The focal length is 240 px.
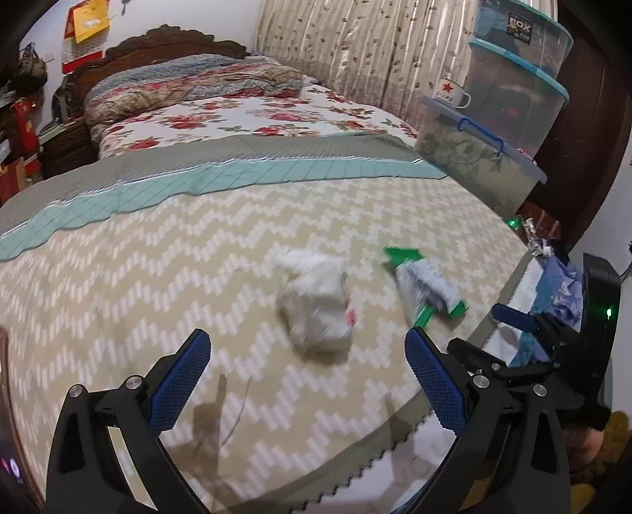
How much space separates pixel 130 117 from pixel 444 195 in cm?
131.1

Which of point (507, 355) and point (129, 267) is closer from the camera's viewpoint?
point (129, 267)

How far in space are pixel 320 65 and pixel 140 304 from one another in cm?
193.1

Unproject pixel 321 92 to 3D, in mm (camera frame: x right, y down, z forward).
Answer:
(79, -1151, 1311)

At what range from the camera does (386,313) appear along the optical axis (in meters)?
0.192

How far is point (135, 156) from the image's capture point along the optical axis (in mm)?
316

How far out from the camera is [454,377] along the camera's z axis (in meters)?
0.068

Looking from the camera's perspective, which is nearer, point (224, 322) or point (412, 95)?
point (224, 322)

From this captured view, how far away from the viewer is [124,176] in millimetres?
259

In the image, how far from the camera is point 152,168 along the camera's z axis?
28.7cm

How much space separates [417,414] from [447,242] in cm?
24.1

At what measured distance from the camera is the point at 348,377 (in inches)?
5.87

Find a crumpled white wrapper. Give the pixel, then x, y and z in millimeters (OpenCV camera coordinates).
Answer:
[316,307], at (4, 23, 133)

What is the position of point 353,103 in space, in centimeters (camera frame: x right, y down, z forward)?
(29.0, -108.6, 134.1)

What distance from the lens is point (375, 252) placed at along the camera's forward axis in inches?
9.59

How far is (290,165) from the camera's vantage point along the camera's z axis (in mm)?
357

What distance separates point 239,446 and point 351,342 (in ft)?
0.345
